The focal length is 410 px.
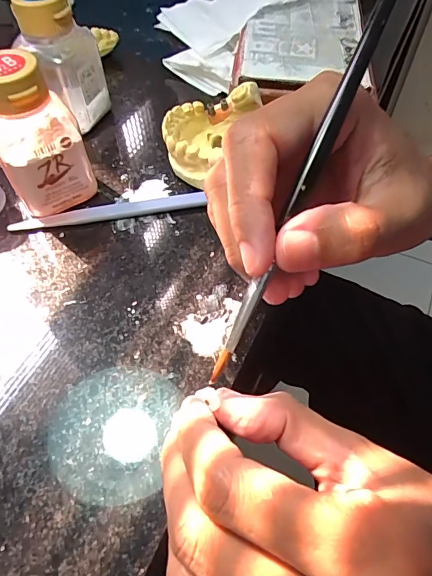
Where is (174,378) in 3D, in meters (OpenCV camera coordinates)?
(-0.018, 0.039, 0.173)

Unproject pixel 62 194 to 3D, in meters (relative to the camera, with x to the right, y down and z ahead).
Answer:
(-0.083, -0.050, 0.221)

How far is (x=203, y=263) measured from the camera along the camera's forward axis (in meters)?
0.210

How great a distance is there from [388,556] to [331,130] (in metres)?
0.125

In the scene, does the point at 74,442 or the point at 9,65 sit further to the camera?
the point at 9,65

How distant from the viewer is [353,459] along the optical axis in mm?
135

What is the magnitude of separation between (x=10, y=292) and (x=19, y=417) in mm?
65

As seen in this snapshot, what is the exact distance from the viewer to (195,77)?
30.2cm

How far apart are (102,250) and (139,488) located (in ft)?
0.397

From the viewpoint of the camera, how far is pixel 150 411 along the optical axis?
0.165 meters

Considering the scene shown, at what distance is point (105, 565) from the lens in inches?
5.25

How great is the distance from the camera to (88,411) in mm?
164

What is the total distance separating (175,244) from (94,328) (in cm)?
6.3

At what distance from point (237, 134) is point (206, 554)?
0.407 feet

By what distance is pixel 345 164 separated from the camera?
0.156 meters

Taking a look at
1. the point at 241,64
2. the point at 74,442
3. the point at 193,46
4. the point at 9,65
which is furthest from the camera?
the point at 193,46

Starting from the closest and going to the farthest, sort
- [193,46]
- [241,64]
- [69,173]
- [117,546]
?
[117,546] → [69,173] → [241,64] → [193,46]

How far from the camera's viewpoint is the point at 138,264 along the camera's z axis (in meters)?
0.210

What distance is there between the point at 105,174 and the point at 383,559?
0.761 ft

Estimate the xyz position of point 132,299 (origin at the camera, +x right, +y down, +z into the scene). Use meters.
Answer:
(-0.041, 0.006, 0.197)

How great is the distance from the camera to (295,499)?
0.330 feet

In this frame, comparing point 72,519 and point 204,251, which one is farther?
point 204,251

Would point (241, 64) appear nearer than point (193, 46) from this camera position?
Yes
